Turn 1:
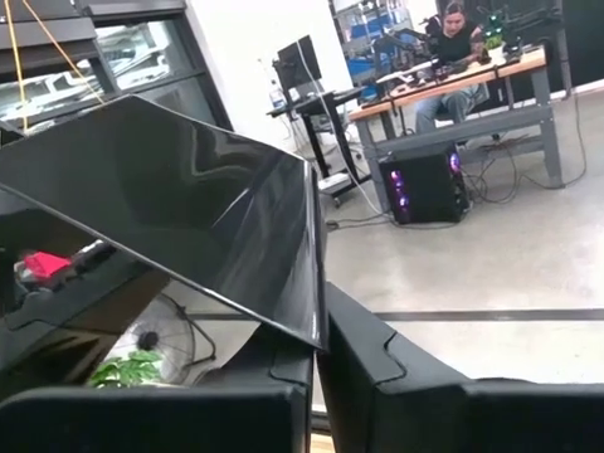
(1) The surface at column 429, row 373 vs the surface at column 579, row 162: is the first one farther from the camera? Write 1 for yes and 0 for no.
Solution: 0
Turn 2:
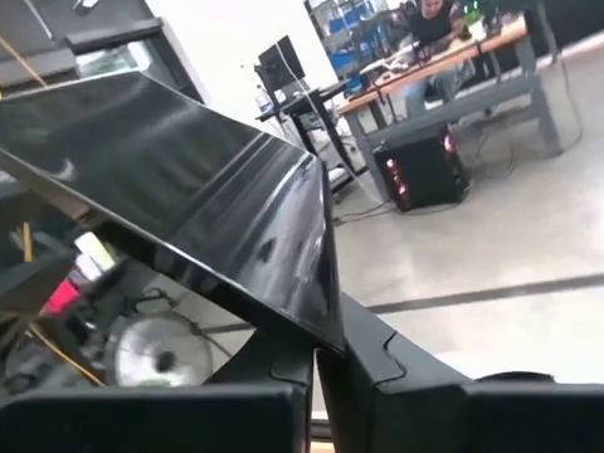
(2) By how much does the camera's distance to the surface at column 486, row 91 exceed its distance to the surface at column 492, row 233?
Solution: About 0.52 meters further away.
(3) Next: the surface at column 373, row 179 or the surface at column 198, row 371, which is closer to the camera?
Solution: Pretty sure it's the surface at column 198, row 371.
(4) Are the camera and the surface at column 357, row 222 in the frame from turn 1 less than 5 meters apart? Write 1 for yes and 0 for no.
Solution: 1
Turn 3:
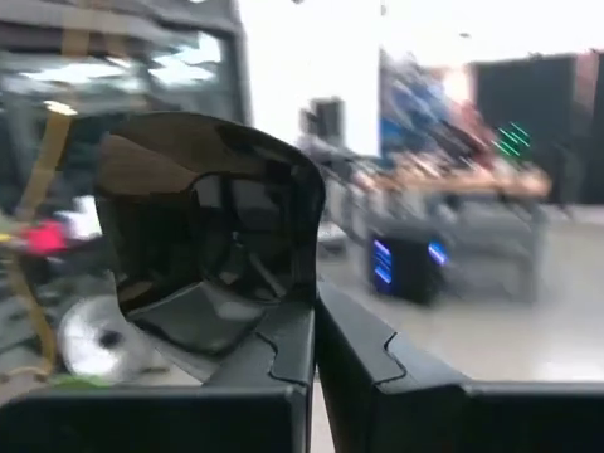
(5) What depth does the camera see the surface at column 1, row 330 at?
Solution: Roughly 2.85 meters from the viewpoint.
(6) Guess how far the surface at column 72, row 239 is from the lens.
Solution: I'd estimate 2.26 meters.
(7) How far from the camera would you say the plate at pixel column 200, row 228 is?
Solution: Approximately 0.14 meters.
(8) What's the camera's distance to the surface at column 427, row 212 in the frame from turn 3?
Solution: Looks like 3.35 meters.
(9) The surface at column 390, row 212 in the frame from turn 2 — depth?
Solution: The depth is 3.02 meters.
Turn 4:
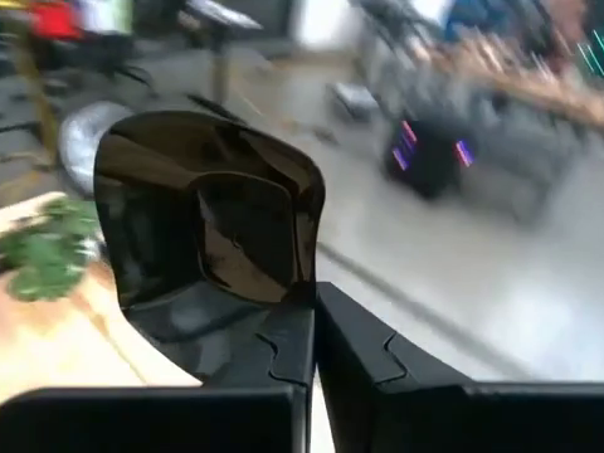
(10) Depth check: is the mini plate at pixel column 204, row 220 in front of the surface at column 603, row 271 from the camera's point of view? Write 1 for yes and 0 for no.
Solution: 1
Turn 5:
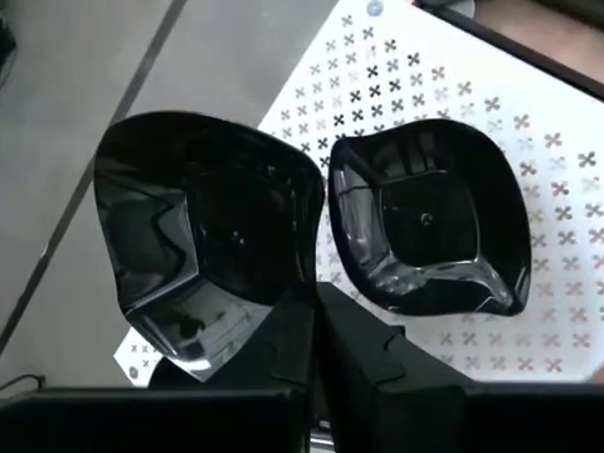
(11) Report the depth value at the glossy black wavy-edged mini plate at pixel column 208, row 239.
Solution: Somewhere near 0.14 meters.
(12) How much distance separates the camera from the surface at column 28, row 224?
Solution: Looks like 1.99 meters.
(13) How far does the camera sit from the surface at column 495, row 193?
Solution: That's 0.18 meters.
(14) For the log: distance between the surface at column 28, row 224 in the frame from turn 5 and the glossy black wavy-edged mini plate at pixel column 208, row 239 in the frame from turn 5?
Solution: roughly 2.30 meters
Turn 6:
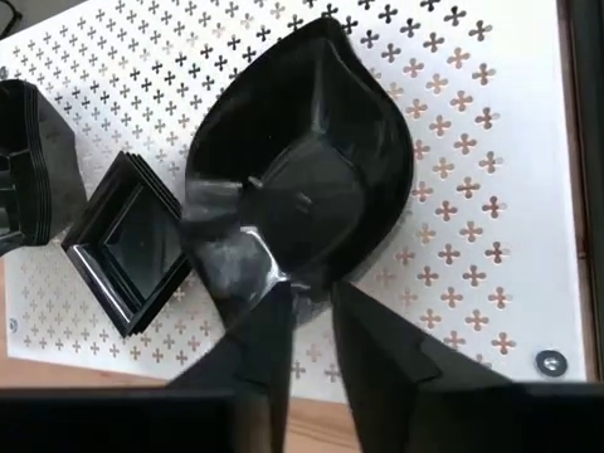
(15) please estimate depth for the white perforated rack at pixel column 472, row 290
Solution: It's roughly 0.15 meters from the lens.
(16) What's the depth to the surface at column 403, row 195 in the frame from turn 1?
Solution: The surface at column 403, row 195 in the frame from turn 1 sits about 2.88 meters away.
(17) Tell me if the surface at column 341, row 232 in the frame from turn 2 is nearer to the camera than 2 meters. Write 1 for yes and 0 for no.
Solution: 0
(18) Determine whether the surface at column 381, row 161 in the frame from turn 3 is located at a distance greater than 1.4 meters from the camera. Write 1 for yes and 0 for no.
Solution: 1
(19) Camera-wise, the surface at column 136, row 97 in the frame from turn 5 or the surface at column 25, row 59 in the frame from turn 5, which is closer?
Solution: The closer one is the surface at column 136, row 97 in the frame from turn 5.
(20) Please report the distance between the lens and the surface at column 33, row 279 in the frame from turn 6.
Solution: Maybe 0.25 meters.
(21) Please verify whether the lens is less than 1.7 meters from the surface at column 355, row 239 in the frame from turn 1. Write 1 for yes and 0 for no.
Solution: 0
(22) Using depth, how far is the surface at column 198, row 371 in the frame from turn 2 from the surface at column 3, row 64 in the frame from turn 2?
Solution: roughly 3.03 meters
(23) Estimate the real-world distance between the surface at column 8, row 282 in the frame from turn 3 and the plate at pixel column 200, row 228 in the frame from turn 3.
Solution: 3.29 meters or so.
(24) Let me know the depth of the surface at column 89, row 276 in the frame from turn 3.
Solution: 3.32 meters, roughly.
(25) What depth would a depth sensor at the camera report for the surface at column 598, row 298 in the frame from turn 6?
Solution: Around 0.23 meters.
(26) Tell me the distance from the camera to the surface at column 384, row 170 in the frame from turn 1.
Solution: Close to 2.87 meters.
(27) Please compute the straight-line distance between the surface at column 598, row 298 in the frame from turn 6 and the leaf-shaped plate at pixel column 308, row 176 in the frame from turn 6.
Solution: Approximately 0.20 meters.
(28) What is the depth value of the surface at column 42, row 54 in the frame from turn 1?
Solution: The surface at column 42, row 54 in the frame from turn 1 sits about 3.33 meters away.
